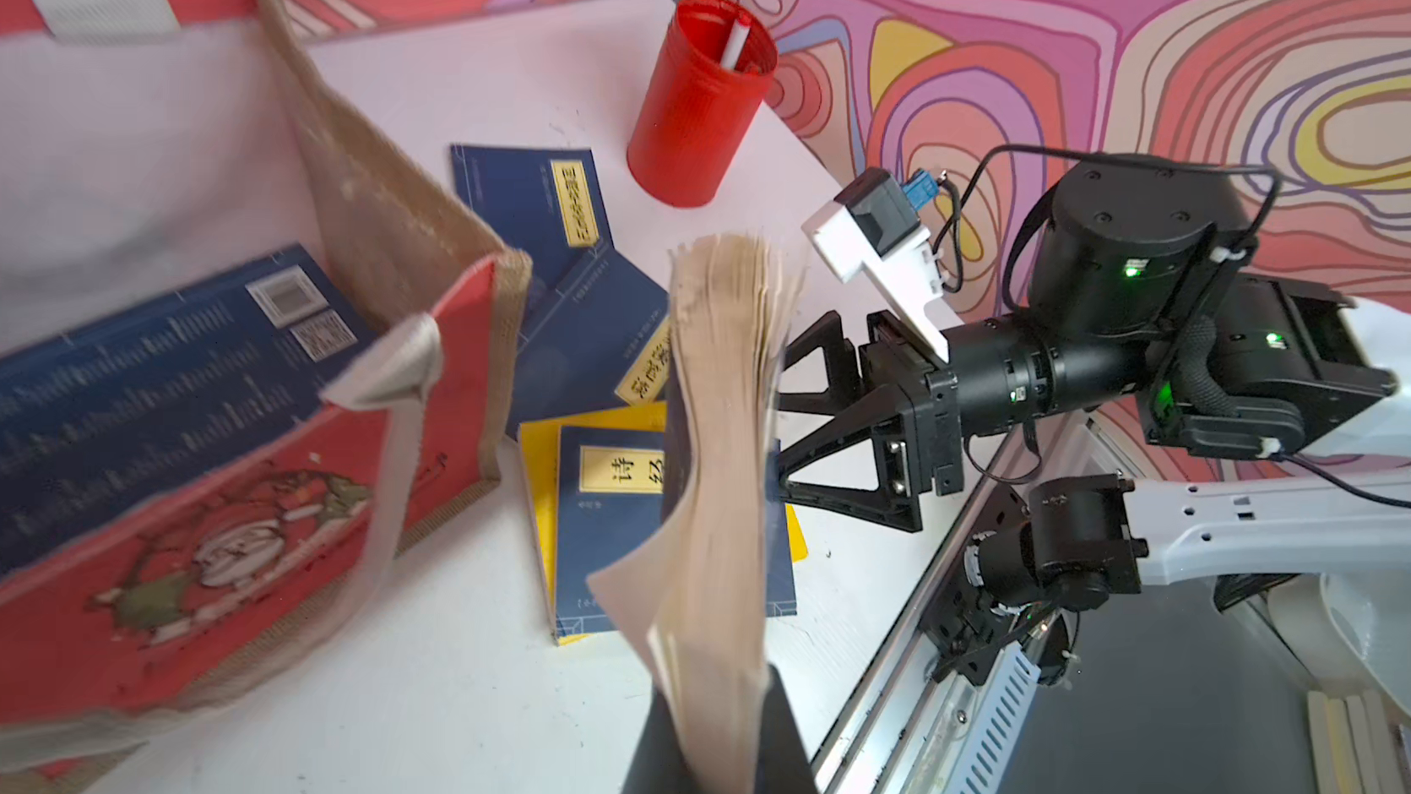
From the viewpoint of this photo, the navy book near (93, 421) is 27.1 cm away.
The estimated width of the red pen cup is 10.1 cm.
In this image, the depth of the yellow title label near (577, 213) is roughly 54.0 cm.
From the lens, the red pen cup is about 51.0 cm away.
